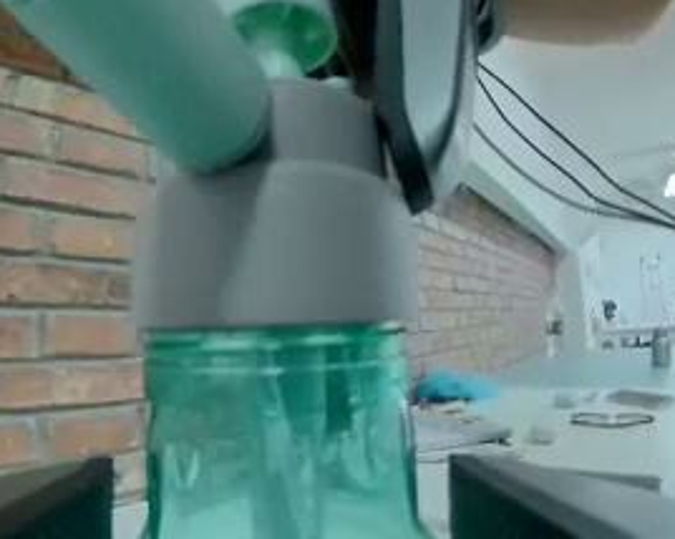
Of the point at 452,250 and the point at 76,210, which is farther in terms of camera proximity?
the point at 452,250

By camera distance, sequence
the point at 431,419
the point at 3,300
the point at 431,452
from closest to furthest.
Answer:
the point at 3,300 → the point at 431,452 → the point at 431,419

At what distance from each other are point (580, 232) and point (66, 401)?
3536mm

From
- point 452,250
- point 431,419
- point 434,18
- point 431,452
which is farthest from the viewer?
point 452,250

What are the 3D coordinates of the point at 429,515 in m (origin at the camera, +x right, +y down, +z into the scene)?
(0.108, 0.272, 0.379)

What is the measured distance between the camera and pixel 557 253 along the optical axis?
9.165 feet

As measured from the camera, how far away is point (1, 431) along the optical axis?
0.29 metres

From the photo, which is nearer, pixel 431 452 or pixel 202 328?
pixel 202 328

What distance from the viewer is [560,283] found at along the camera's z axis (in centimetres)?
279.6

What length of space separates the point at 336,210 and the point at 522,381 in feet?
4.27

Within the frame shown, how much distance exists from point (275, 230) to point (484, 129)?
1.27 metres

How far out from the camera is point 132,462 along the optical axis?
0.40 m

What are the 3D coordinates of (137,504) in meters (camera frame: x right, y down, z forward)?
(-0.240, 0.293, 0.382)

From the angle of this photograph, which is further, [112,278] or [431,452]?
[431,452]

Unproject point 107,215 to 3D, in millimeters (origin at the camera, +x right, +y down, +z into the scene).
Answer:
(-285, -69, 419)

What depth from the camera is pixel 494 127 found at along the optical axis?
49.33 inches

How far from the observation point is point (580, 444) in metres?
0.53

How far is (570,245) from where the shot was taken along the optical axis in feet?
8.62

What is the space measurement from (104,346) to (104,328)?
0.02 m

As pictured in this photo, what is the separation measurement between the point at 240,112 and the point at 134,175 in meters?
0.48

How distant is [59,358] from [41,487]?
400 millimetres

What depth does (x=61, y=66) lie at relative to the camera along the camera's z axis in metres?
0.38

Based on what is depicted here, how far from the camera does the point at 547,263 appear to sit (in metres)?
2.61
